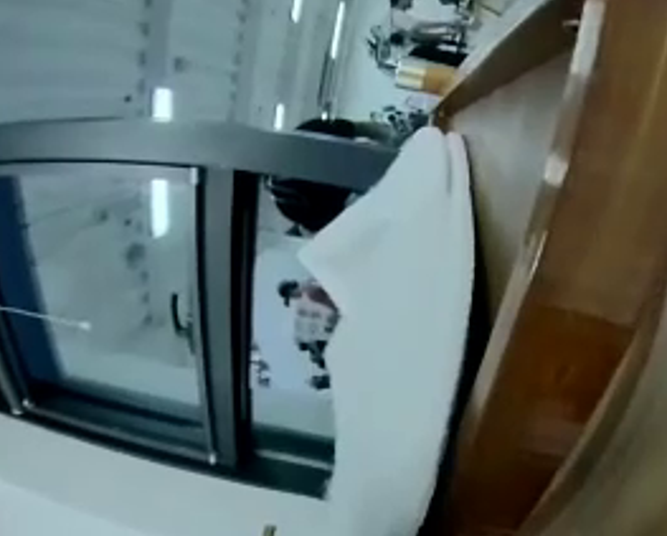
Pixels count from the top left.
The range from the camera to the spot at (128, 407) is 113.5cm.
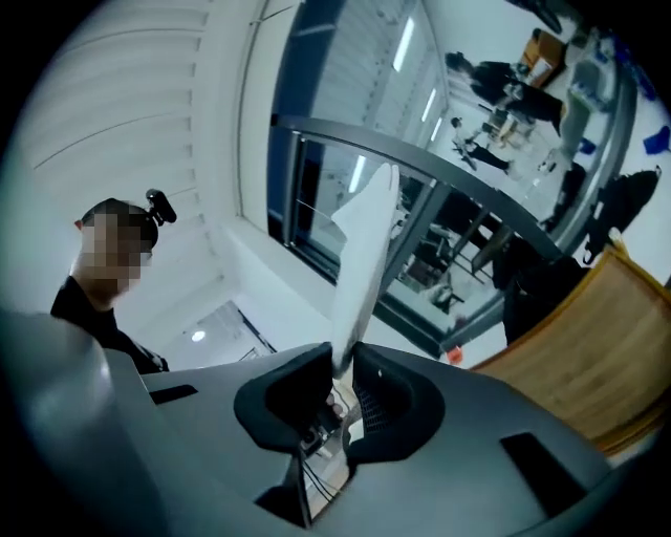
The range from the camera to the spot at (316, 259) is 118.7cm.
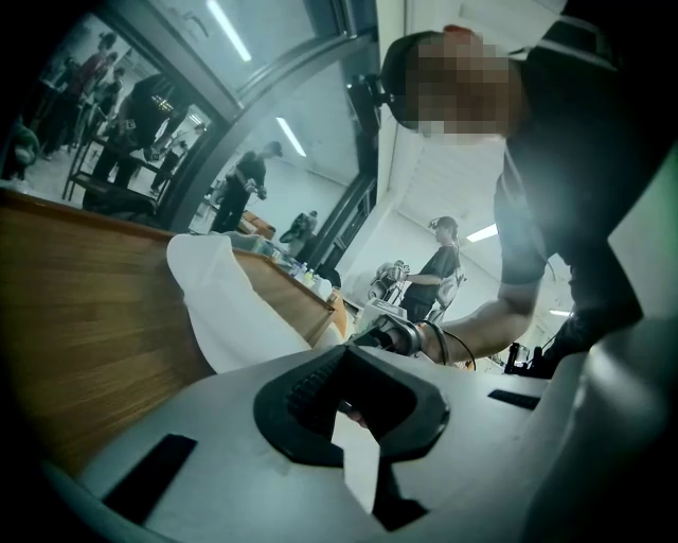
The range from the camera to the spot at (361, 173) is 200.1cm.
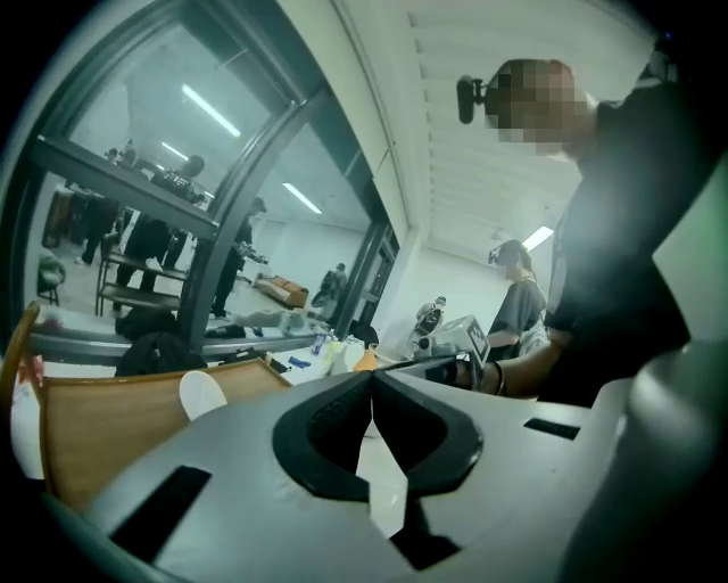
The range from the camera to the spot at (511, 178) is 138.6cm.
